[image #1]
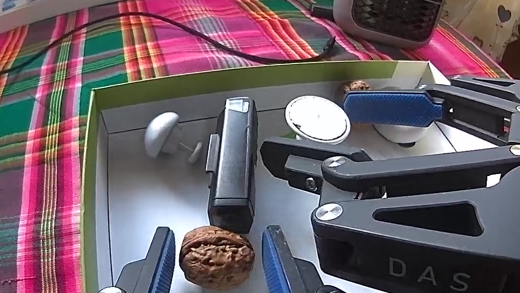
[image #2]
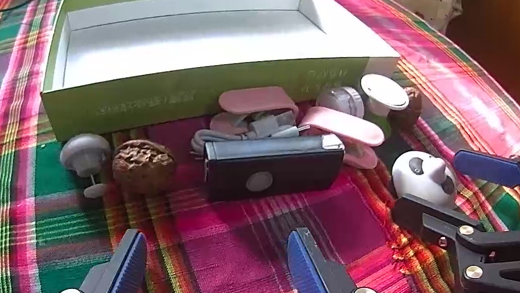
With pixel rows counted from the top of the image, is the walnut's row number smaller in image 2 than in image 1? yes
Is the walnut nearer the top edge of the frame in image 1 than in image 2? no
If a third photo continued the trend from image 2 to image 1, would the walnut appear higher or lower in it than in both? lower
